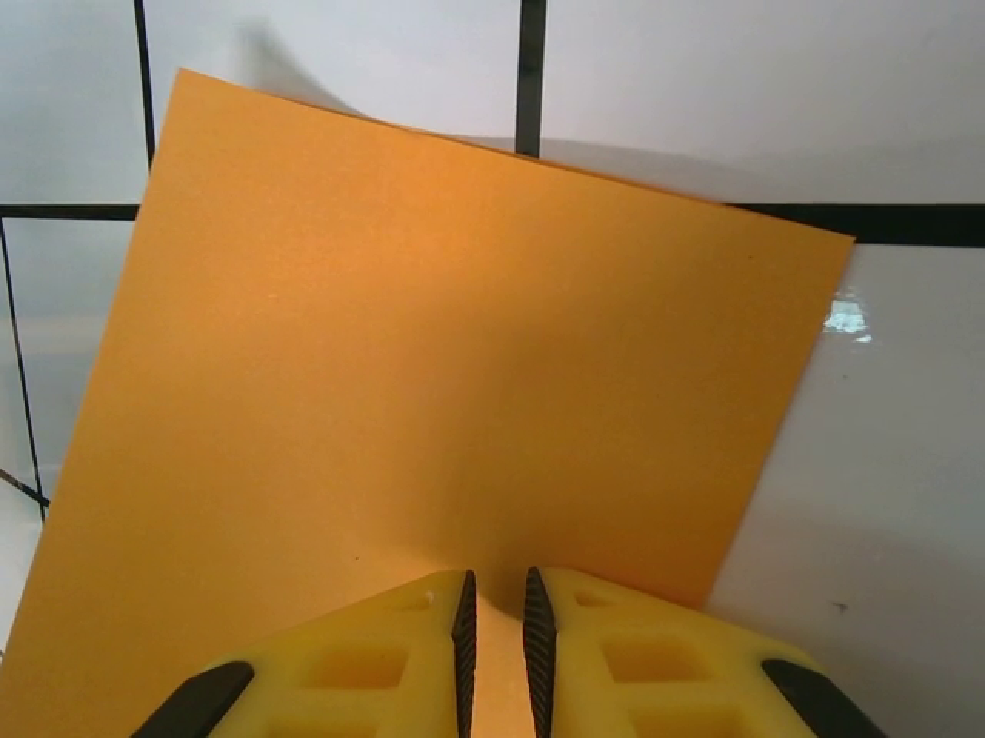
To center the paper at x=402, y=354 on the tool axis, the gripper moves 0.6 inches left and 1.3 inches up.
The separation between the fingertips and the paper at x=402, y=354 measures 1.6 inches.
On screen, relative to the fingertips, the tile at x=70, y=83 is higher.
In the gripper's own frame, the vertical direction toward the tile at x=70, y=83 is up.
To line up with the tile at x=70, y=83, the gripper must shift left.
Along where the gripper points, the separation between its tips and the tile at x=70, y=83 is 4.0 inches.
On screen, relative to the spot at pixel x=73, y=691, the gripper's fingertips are higher.
